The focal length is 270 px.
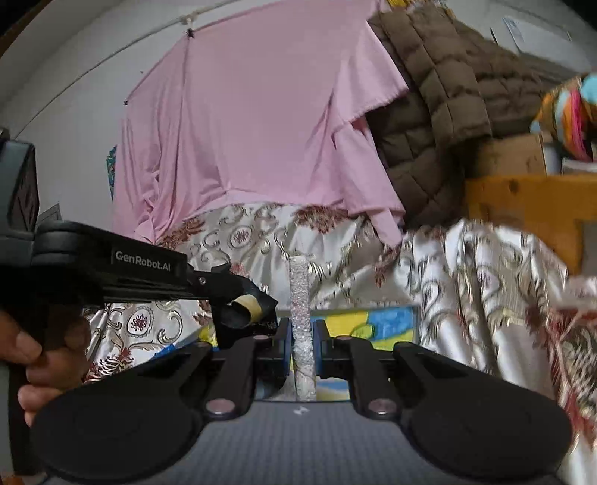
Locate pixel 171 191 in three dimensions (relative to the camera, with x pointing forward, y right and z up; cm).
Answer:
(95.8, -50.0, 26.1)

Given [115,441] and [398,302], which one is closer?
[115,441]

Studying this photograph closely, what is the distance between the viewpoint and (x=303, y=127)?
905 millimetres

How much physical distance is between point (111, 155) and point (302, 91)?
94.1 centimetres

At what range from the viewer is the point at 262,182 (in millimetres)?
916

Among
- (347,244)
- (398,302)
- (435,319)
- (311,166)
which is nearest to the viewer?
(435,319)

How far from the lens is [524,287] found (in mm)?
217

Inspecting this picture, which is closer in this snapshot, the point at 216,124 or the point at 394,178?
the point at 394,178

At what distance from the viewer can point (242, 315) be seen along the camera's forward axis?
0.670 ft

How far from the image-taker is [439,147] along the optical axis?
1.552 feet

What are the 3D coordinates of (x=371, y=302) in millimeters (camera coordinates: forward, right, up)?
(463, 119, -73)

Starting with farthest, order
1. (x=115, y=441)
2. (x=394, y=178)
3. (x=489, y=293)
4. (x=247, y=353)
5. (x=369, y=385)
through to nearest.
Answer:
(x=394, y=178) → (x=489, y=293) → (x=247, y=353) → (x=369, y=385) → (x=115, y=441)

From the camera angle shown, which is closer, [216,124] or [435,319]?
[435,319]

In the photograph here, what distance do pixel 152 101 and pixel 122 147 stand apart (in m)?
0.244

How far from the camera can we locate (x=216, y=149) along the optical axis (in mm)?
914

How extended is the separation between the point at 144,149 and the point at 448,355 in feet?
4.041

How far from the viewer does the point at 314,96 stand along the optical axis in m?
0.880

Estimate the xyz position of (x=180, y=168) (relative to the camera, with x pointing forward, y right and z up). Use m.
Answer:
(0.966, -0.473, 0.357)

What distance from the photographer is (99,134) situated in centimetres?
101.2

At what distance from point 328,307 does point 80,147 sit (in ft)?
4.951

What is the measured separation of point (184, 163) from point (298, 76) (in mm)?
553

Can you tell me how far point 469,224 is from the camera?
376mm

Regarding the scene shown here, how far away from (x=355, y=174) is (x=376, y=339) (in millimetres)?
421
